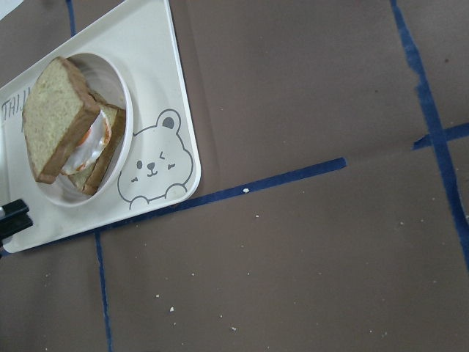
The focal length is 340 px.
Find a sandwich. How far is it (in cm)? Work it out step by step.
Position in the image: (72, 128)
Edge pixels: (44, 182), (88, 87)
Span in the image = sqrt((88 - 44)**2 + (182 - 87)**2) = 105 px
Real span ~ 12.6 cm
Depth = focal length * real span / span in the image = 340 * 12.6 / 105 = 40.8 cm
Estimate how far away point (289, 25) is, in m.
0.332
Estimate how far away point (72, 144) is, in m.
0.395
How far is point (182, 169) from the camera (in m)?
0.381
